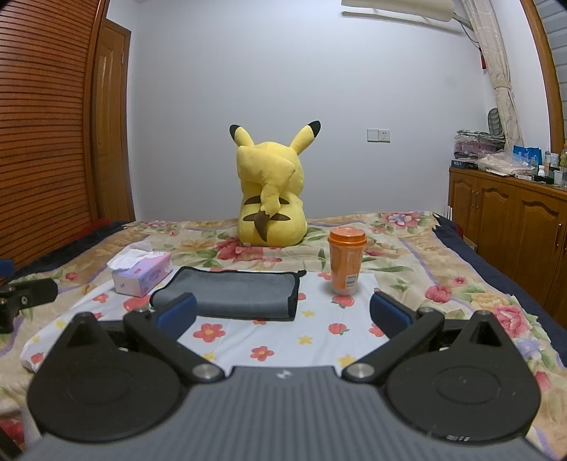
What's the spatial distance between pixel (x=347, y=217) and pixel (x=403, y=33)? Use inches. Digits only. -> 63.1
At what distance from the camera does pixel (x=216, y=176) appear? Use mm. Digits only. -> 1852
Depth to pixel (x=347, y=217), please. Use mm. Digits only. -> 1114
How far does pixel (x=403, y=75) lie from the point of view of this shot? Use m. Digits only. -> 1.517
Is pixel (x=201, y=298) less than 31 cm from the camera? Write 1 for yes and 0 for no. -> 0
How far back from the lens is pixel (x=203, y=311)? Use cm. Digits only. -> 47.0
